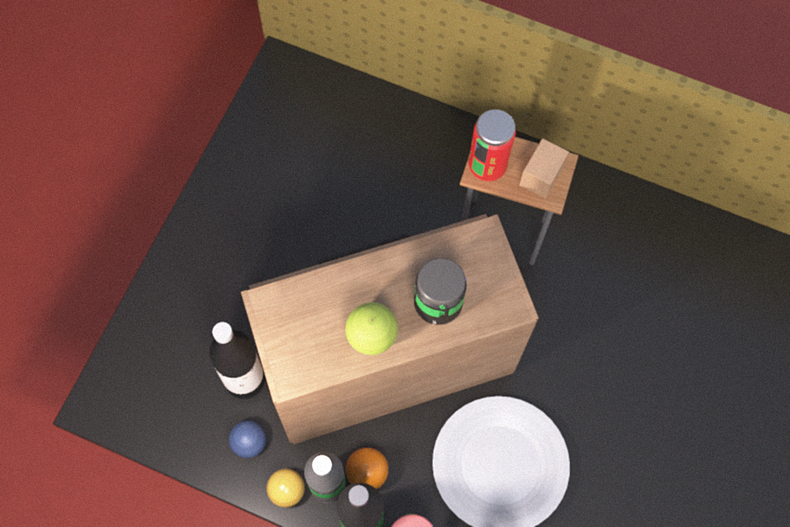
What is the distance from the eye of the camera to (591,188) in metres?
2.125

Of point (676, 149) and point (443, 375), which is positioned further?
point (676, 149)

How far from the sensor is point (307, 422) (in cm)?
181.0

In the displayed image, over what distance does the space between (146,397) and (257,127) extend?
1.949 ft

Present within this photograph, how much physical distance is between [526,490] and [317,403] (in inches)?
17.69

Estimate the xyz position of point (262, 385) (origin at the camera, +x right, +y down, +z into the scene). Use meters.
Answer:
(-0.246, 0.228, 1.965)

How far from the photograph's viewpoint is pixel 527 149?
72.59 inches

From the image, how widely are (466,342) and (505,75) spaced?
0.592 m

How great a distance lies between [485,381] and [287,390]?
47.6cm

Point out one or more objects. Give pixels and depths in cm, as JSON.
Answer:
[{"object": "bottle", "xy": [325, 477], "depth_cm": 174.1}, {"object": "plate", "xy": [501, 464], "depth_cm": 192.1}]

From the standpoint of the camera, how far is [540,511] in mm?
1879

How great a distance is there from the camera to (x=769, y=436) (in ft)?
6.394

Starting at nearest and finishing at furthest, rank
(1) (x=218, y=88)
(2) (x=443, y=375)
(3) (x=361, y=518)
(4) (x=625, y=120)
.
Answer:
1. (3) (x=361, y=518)
2. (2) (x=443, y=375)
3. (4) (x=625, y=120)
4. (1) (x=218, y=88)

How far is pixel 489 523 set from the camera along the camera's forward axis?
1871mm

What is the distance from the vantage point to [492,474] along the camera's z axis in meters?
1.914

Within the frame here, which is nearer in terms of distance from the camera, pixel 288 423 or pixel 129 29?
pixel 288 423

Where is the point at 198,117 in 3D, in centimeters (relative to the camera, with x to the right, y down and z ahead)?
(-54.3, -40.4, 291.8)

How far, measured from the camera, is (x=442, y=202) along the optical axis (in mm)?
2110
